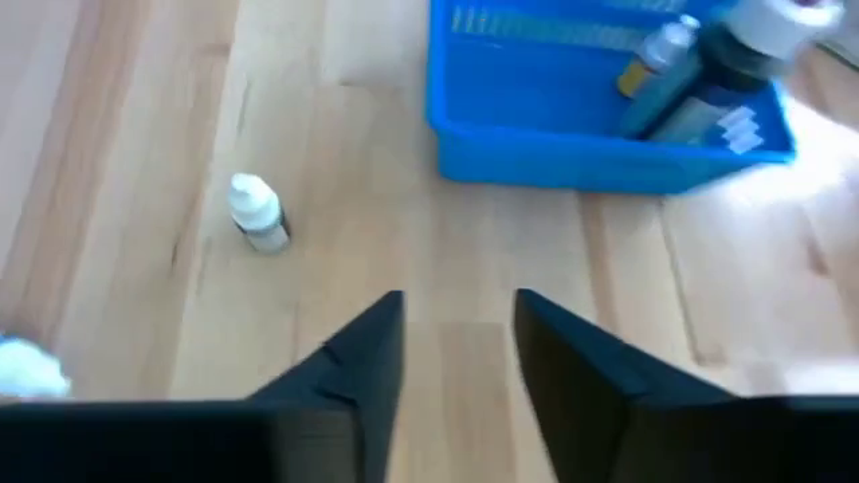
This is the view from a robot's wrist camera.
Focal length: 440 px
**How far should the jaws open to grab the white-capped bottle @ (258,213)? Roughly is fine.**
2 cm

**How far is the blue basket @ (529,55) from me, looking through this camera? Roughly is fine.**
25 cm

